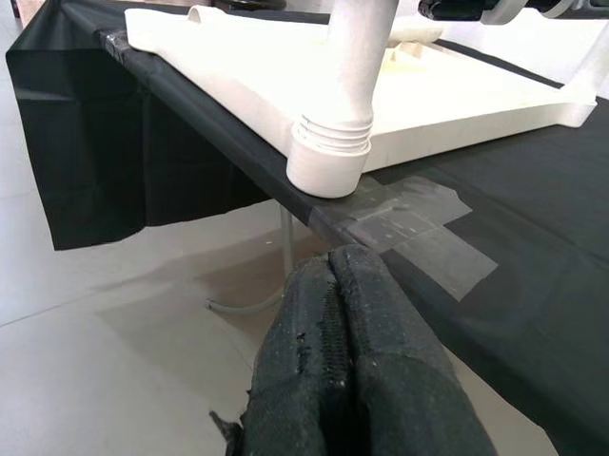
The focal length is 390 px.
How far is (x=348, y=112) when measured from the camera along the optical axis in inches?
10.15

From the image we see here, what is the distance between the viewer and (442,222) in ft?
0.961

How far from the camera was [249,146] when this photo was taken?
34.3cm

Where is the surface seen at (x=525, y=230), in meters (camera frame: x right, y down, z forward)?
(0.177, 0.002, 0.306)

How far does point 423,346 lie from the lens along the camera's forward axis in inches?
2.48

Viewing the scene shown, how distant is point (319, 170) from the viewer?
0.281 meters

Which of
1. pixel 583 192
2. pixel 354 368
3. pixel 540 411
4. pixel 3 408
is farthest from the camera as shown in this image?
pixel 3 408

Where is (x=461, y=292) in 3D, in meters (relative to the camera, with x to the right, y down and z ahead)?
(0.095, 0.040, 0.234)

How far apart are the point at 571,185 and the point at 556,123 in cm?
23.0

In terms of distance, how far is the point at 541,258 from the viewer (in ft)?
0.908

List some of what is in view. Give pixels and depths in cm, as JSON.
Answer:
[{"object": "socket", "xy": [328, 157], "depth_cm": 27.3}]

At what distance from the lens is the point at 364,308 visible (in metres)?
0.068

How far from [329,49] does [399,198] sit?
0.423ft

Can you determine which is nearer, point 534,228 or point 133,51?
point 534,228

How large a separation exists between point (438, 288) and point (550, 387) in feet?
0.243

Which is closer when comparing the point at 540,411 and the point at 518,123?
the point at 540,411

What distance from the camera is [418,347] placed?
0.205 ft

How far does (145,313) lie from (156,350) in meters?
0.100
